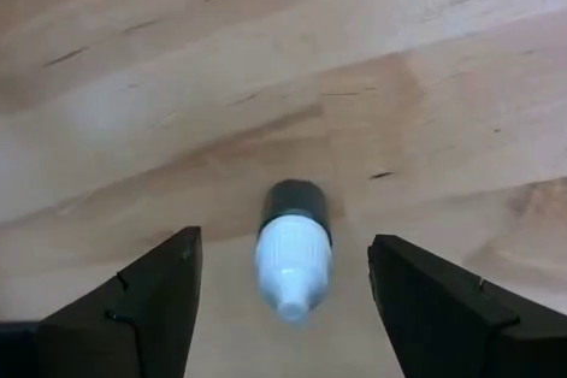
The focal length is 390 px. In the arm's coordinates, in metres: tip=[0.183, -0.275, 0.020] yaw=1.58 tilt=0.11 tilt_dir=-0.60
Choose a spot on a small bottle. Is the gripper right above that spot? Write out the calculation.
Small bottle: pixel (296, 199)
Where the gripper would land: (289, 222)
Error right in the image ≈ 0.002 m
Error up in the image ≈ 0.013 m
Image right, in the arm's axes = (cos(yaw), sin(yaw)) = (cos(1.58), sin(1.58)) = (-0.009, 1.000)
Image up, in the arm's axes = (-sin(yaw), cos(yaw)) = (-1.000, -0.009)
Move = error right * image right + error up * image up = 0.002 * (-0.009, 1.000) + 0.013 * (-1.000, -0.009) = (-0.013, 0.002) m
Target = tip + move = (0.183, -0.275) + (-0.013, 0.002) = (0.170, -0.273) m
Distance to move = sqrt((-0.013)^2 + 0.002^2) = 0.013 m
Lined up (within 0.02 m)? 0.013 < 0.02, so yes
